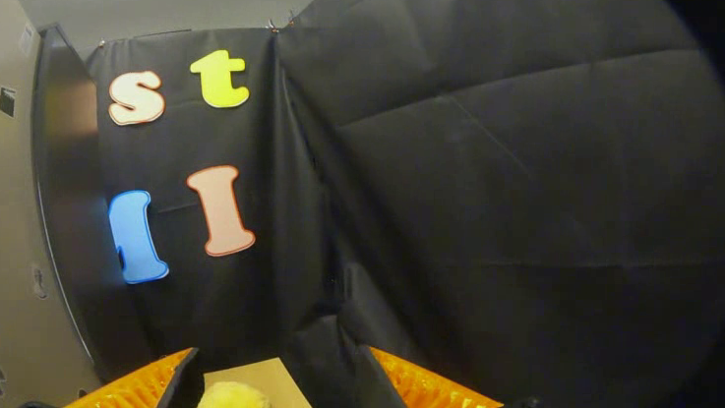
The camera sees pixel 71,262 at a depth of 29 cm.
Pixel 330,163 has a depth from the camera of 93 cm.
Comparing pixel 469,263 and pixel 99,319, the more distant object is pixel 469,263.
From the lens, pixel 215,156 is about 92 cm away.
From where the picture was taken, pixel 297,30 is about 97 cm away.
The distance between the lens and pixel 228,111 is 97 cm.
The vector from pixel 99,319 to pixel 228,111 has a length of 86 cm.
